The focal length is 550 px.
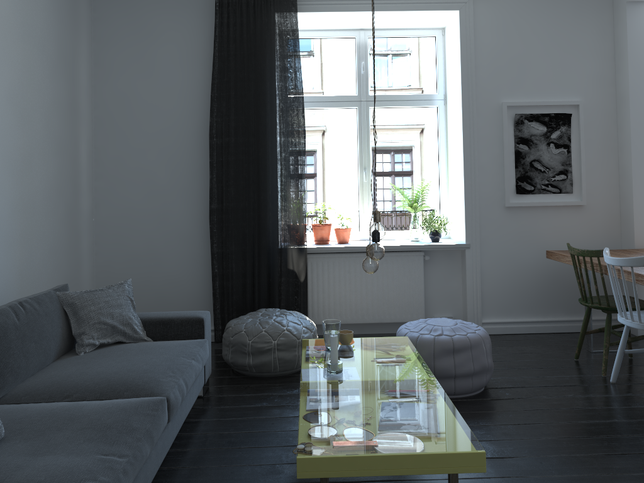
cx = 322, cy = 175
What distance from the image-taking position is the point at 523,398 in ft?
10.7

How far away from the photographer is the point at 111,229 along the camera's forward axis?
463 centimetres

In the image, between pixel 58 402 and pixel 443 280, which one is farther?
pixel 443 280

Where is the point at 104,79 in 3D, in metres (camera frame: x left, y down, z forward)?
(1.83, -0.81, 4.66)

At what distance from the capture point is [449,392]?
326cm

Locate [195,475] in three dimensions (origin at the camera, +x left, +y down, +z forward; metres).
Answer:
(0.55, 1.32, 2.43)

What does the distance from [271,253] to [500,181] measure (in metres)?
2.03

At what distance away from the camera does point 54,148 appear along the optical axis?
394 centimetres

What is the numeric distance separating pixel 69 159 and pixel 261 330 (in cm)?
196

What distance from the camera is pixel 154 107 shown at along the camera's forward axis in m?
4.67

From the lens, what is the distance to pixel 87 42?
15.0 ft

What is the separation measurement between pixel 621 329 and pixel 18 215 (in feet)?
15.4

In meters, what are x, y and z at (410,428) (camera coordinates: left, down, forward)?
(-1.40, 4.01, 8.78)

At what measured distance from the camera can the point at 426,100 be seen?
17.1 feet

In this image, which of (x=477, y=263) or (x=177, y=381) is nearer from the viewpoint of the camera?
(x=177, y=381)

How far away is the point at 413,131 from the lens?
5202 mm

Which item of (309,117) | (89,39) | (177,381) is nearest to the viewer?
(177,381)

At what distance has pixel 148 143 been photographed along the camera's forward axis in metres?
4.66

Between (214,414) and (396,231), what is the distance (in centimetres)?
257

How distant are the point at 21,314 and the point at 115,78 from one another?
2469 mm

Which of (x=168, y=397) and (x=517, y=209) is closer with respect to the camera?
(x=168, y=397)

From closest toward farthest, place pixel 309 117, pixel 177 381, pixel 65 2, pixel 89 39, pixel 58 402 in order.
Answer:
pixel 58 402 < pixel 177 381 < pixel 65 2 < pixel 89 39 < pixel 309 117

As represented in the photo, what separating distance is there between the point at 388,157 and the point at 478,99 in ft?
3.19
